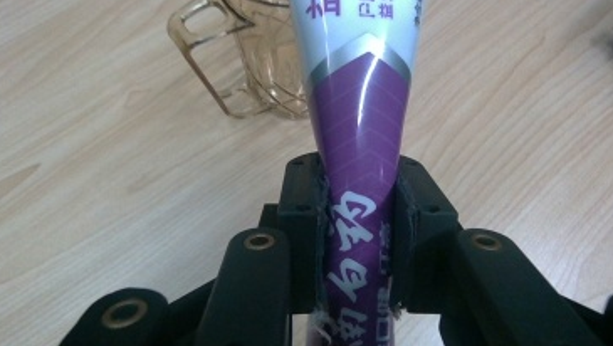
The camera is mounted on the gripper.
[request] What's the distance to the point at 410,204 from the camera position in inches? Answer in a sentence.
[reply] The image puts the point at 410,204 at a depth of 3 inches.
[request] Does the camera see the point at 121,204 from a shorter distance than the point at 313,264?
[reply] No
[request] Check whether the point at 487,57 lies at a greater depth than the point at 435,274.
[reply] Yes
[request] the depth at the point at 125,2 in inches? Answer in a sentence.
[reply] The estimated depth of the point at 125,2 from the camera is 11 inches.
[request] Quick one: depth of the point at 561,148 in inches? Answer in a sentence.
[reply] Relative to the camera, the point at 561,148 sits at a depth of 9 inches.
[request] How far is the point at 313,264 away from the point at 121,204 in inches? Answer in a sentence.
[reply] The segment joining the point at 313,264 and the point at 121,204 has a length of 7 inches.
